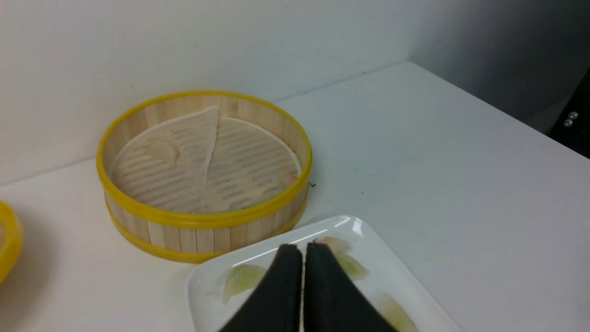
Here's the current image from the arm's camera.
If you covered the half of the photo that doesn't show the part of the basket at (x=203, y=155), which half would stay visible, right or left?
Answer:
Left
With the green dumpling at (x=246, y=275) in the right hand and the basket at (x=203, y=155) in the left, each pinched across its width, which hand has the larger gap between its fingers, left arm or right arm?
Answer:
Left arm
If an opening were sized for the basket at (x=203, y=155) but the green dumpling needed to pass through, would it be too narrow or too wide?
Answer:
Too wide
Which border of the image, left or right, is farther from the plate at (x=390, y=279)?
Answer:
Left
